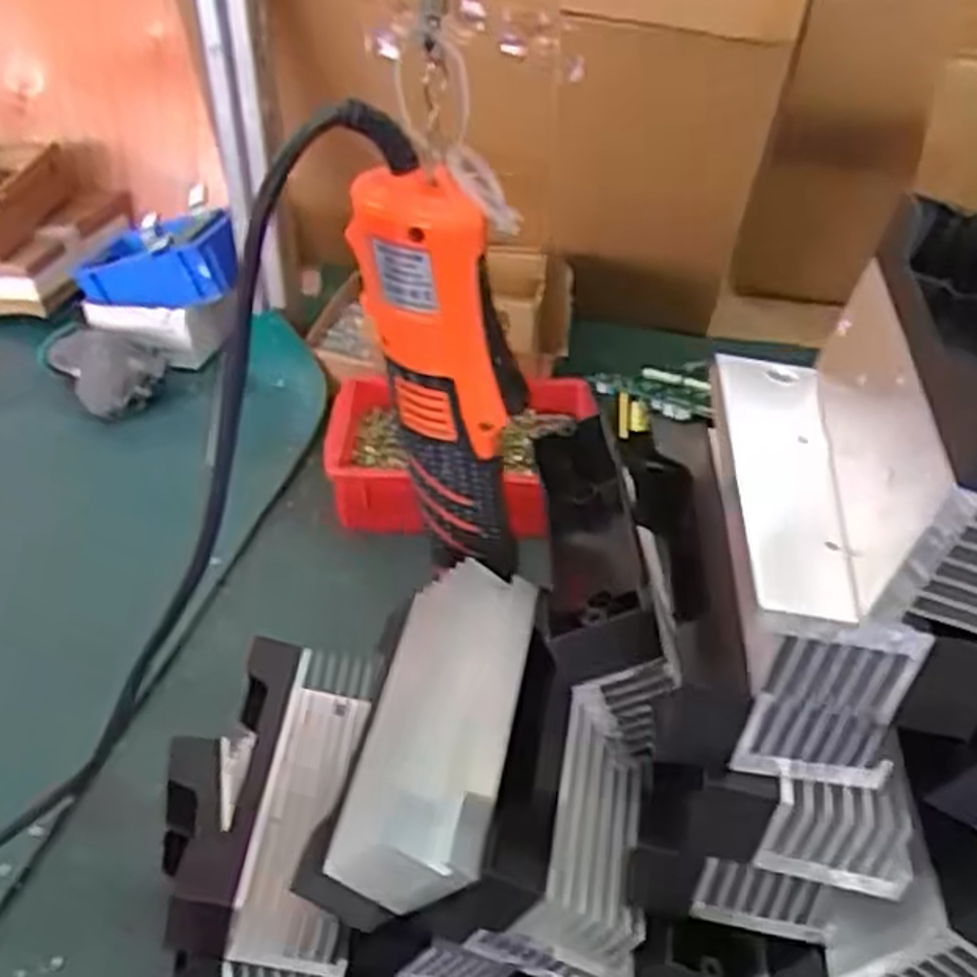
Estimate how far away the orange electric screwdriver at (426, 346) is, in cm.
38.4
